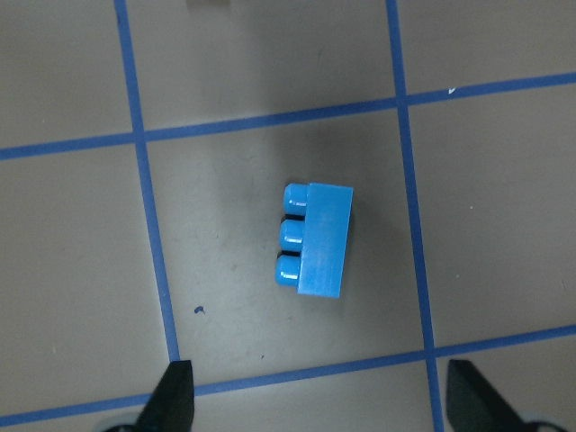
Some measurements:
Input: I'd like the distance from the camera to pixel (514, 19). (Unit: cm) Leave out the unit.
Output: 38.1
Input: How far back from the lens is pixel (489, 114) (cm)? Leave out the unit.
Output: 38.7
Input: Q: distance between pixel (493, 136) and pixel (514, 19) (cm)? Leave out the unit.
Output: 10.8
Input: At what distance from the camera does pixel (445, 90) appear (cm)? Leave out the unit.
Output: 38.4
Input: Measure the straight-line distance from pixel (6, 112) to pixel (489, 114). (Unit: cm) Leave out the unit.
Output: 43.5
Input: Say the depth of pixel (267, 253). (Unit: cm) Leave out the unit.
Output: 38.8
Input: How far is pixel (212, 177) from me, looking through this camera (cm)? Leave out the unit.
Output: 38.0
